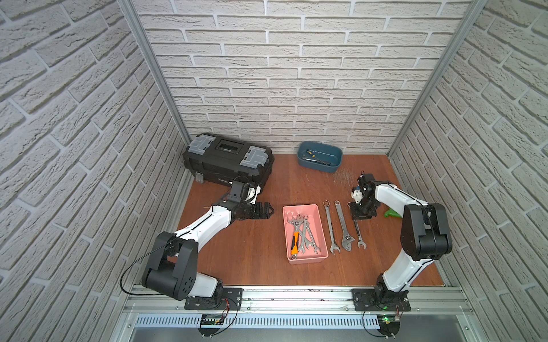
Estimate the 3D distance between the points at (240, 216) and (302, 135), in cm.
65.9
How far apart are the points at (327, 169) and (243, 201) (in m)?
0.579
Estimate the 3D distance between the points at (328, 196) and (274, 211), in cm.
32.3
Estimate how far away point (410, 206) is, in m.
0.517
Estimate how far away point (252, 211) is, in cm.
78.3
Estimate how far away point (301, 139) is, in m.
1.199
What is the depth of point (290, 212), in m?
0.974
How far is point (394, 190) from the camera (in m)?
0.640
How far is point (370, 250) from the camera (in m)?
0.875
